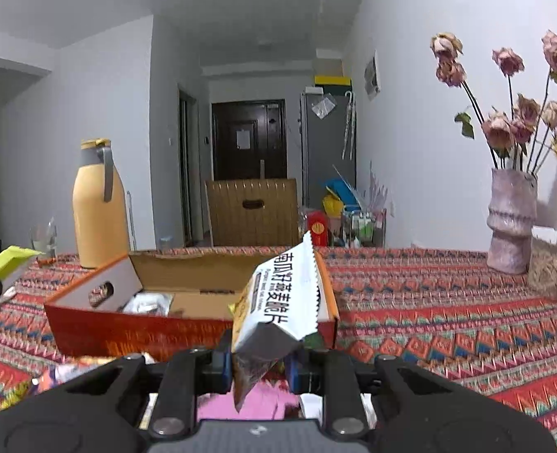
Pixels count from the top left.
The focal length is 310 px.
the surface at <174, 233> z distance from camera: 3.32 m
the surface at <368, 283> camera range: 0.53 m
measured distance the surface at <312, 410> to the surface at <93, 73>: 3.50 m
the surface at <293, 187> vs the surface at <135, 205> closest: the surface at <293, 187>
